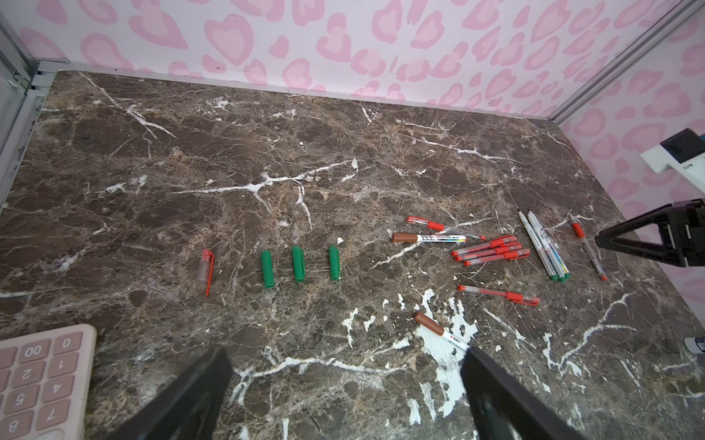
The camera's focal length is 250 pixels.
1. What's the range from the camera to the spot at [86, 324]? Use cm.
Approximately 23.2 cm.
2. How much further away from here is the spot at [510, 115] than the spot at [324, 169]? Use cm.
Approximately 25.9 cm.
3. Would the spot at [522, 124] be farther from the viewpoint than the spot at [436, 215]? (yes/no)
Yes.
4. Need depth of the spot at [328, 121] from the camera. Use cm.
Approximately 46.1 cm.
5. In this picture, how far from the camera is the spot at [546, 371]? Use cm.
Approximately 35.7 cm.
